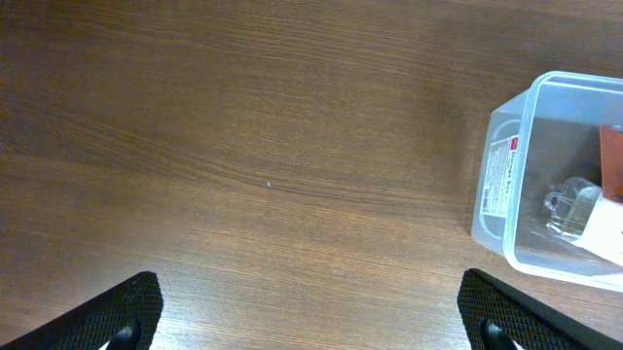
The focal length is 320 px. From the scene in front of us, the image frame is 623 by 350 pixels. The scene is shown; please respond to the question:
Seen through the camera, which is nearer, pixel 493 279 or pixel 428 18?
pixel 493 279

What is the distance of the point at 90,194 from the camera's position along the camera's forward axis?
0.408m

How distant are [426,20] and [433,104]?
4.21 inches

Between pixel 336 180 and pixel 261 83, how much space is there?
156 mm

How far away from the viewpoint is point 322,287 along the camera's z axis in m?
0.386

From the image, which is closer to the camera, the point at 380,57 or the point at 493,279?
the point at 493,279

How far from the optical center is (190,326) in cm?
39.2

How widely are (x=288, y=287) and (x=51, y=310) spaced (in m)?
0.310

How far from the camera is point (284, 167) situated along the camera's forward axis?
39.5 centimetres

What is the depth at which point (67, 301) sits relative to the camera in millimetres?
402

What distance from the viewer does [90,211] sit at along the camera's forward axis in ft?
1.334

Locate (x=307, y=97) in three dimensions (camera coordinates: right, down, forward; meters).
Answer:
(-0.007, -0.099, 0.398)

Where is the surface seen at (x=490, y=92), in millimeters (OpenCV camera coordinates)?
(218, -102, 385)

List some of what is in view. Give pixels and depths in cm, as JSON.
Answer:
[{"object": "white label", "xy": [496, 174], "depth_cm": 32.4}]

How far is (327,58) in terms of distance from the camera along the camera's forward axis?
39.9 centimetres

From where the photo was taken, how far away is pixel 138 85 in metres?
0.411

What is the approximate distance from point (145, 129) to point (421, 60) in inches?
14.29

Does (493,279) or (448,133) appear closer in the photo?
(493,279)
